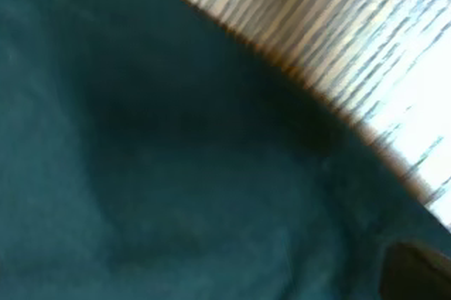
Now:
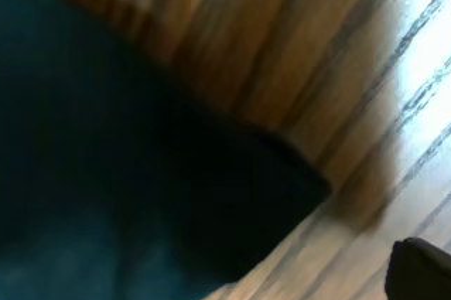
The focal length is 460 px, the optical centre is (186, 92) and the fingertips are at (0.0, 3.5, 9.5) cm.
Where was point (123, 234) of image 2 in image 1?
[296, 263]
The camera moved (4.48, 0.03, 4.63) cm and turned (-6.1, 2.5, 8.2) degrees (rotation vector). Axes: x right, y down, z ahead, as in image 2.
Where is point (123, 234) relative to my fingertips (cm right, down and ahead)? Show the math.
Match in image 1: (296, 263)
Lens distortion: small
Corrected for the turn = (296, 263) rotated by (6.1, -2.5, -8.2) degrees = (291, 193)
Parallax in x = 291 - 123 = 168 px
Pixels from centre = 291 - 186 = 105 px
Depth = (focal length * move right - pixels from centre * move ahead) / parallax = (460 * 4.48 - 105 * 4.63) / 168 = (2060.8 - 486.15) / 168 = 1574.65 / 168 = 9.4 cm
Right of the camera = (x - centre x) * depth / focal length = (123 - 186) * 9.4 / 460 = -1.3 cm
Down from the camera = (y - centre y) * depth / focal length = (234 - 92) * 9.4 / 460 = 2.9 cm
Offset = (right, down, depth) - fingertips = (-1.3, 2.9, 9.4) - (0.0, 3.5, 9.5) = (-1.3, -0.6, -0.1) cm
Between the fingers? yes
